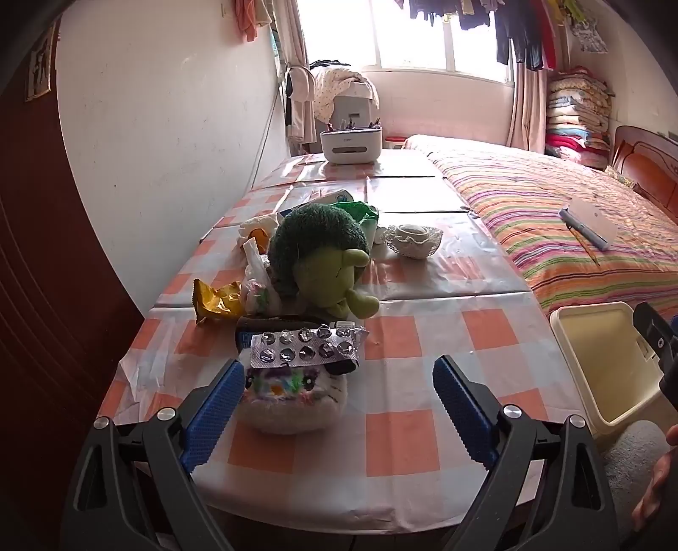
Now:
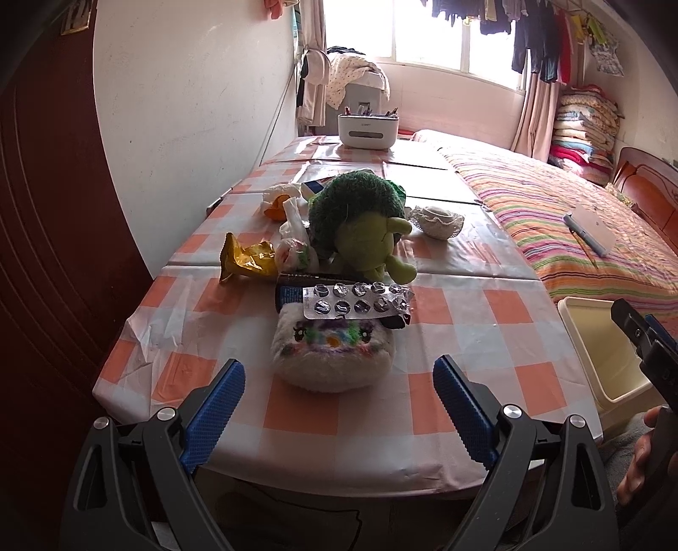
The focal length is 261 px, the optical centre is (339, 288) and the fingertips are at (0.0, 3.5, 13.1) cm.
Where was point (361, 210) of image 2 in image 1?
[311, 247]
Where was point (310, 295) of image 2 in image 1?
[257, 343]
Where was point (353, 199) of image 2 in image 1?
[303, 237]
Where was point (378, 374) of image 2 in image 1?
[324, 420]
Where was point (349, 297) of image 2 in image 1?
[295, 344]
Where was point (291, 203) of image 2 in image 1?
[250, 244]
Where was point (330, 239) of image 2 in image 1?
[290, 277]
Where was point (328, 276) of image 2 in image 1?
[286, 317]
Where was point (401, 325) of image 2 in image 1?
[350, 368]
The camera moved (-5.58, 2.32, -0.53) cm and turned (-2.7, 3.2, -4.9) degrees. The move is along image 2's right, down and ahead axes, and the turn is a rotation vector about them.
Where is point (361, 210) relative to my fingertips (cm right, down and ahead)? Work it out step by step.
Same point in image 1: (311, 247)
Lens distortion: small
With the camera's turn undone = (311, 247) rotated by (2.7, -3.2, 4.9) degrees = (300, 231)
Parallax in x = 300 - 361 = -61 px
Pixels from centre = 300 - 339 = -39 px
Depth = (focal length * move right - pixels from centre * move ahead) / parallax = (261 * (-5.58) - (-39) * (-0.53)) / (-61) = (-1456.38 - 20.67) / (-61) = -1477.05 / (-61) = 24.2 cm
Right of the camera: about 2.1 cm
Down from the camera: about -7.5 cm
From the fingertips = (right, down, depth) - fingertips = (2.1, -7.5, 24.2) - (0.0, 3.5, 13.1) = (2.1, -11.0, 11.1) cm
Would closing now pinch that exact spot? no
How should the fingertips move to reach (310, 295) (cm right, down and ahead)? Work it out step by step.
Same point in image 1: (257, 343)
Lens distortion: small
With the camera's turn undone = (257, 343) rotated by (2.7, -3.2, 4.9) degrees = (237, 323)
Parallax in x = 237 - 310 = -73 px
Pixels from centre = 237 - 339 = -102 px
Depth = (focal length * move right - pixels from centre * move ahead) / parallax = (261 * (-5.58) - (-102) * (-0.53)) / (-73) = (-1456.38 - 54.06) / (-73) = -1510.44 / (-73) = 20.7 cm
Right of the camera = (x - centre x) * depth / focal length = (310 - 339) * 20.7 / 261 = -2.3 cm
Down from the camera = (y - centre y) * depth / focal length = (295 - 288) * 20.7 / 261 = 0.6 cm
From the fingertips = (right, down, depth) - fingertips = (-2.3, 0.6, 20.7) - (0.0, 3.5, 13.1) = (-2.3, -2.9, 7.6) cm
Would closing now pinch that exact spot? no
